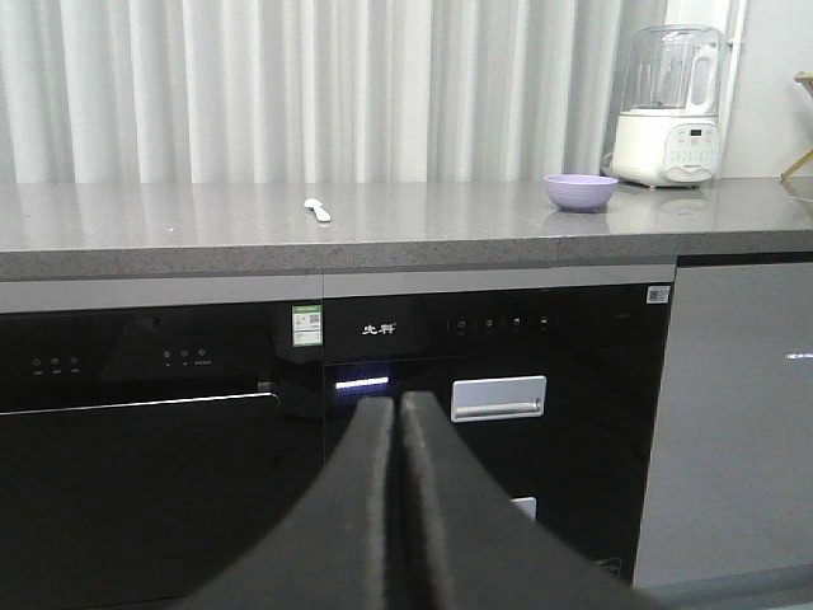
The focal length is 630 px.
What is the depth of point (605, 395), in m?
1.085
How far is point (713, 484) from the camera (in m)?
1.182
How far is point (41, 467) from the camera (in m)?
0.921
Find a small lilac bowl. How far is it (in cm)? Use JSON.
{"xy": [574, 191], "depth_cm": 113.5}
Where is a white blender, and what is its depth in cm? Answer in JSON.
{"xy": [667, 136], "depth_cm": 141.0}
